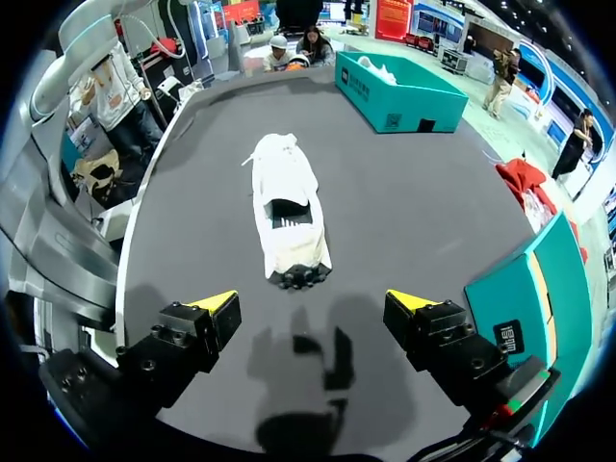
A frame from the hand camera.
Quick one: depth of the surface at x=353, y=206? 0.346 m.
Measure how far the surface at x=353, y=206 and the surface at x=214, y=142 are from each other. 0.395 m.
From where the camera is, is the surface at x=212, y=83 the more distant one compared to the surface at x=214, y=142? Yes.
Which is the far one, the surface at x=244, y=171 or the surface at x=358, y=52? The surface at x=358, y=52.
